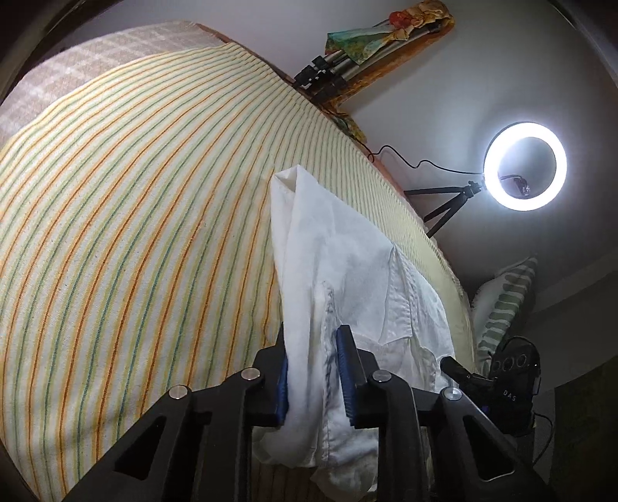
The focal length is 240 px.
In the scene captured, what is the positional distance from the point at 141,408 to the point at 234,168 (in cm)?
15.5

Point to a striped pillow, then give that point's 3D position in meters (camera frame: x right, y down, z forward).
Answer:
(502, 297), at (0.785, 0.135, 0.728)

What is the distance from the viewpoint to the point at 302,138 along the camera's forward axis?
250 millimetres

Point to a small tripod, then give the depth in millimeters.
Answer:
(458, 197), 499 millimeters

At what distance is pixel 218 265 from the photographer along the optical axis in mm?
118

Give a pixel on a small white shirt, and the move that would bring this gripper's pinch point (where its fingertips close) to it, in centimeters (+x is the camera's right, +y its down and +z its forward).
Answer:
(340, 263), offset (1.8, -3.6, 1.5)

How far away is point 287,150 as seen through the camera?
0.704 ft

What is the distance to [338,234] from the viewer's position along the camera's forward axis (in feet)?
0.525

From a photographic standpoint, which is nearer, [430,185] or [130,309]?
[130,309]

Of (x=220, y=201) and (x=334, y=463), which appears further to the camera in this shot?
(x=220, y=201)

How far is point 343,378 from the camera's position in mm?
82

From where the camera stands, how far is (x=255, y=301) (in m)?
0.126

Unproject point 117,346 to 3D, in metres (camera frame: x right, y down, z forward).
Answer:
(-0.077, 0.033, 0.067)

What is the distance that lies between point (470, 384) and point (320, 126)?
1.308ft

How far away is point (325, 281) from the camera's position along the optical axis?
0.419 ft

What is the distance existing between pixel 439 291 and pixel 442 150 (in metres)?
0.330

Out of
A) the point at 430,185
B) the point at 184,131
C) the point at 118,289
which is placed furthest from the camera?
the point at 430,185

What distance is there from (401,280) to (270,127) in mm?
196

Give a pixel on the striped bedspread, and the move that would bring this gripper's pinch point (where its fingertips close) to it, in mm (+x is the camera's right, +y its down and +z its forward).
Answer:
(135,232), offset (-83, -50, -42)

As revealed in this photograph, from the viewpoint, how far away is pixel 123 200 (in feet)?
0.285

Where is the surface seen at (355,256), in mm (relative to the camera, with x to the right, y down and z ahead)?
(31, -6, 162)
